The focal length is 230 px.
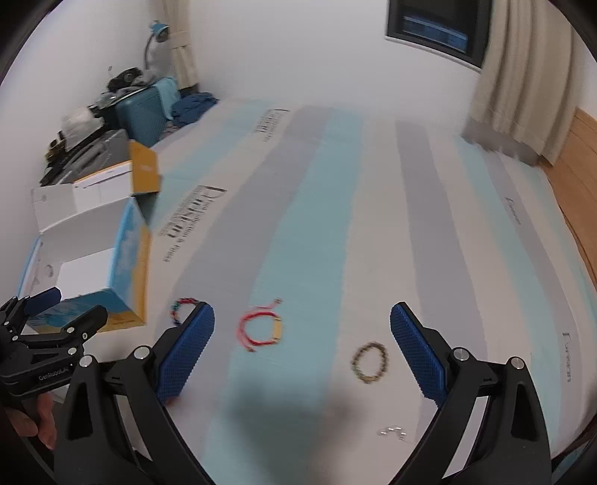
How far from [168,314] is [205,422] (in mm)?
192

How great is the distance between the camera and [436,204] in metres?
0.58

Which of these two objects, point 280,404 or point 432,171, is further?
point 432,171

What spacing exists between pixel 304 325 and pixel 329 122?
82.9 centimetres

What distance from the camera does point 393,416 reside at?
0.25m

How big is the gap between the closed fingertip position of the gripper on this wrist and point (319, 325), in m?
0.24

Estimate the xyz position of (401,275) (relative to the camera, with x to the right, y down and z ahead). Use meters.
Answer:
(0.189, 0.064, 0.416)

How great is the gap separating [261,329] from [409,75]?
114.2cm

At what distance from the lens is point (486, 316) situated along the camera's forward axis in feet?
1.13

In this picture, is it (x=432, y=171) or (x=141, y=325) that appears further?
(x=432, y=171)

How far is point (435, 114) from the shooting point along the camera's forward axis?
87.2 cm

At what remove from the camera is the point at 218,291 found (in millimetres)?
377

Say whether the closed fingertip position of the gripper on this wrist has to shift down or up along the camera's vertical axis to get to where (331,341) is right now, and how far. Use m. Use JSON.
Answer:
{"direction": "down", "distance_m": 0.114}

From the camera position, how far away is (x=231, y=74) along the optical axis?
3.034ft

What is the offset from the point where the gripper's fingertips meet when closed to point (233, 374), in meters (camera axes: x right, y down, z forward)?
(-0.106, 0.156, 0.157)

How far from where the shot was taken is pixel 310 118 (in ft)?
2.90

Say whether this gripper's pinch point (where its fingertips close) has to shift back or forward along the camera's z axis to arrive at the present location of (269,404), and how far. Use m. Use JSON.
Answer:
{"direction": "forward", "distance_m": 0.132}

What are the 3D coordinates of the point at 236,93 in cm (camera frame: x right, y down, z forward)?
(-36.7, -80.7, 100.8)

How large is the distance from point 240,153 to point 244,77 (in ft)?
1.95

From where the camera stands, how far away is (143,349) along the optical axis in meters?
0.06

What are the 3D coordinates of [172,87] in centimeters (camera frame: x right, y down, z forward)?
(-67.6, -80.0, 83.3)

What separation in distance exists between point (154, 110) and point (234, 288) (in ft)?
3.35

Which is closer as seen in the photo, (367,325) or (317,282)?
(367,325)

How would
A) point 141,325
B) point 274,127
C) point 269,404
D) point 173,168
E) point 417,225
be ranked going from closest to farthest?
point 269,404 < point 141,325 < point 417,225 < point 173,168 < point 274,127

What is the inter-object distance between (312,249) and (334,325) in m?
0.16

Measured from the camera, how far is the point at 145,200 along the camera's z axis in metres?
0.55

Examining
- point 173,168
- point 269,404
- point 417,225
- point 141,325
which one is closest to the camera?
point 269,404
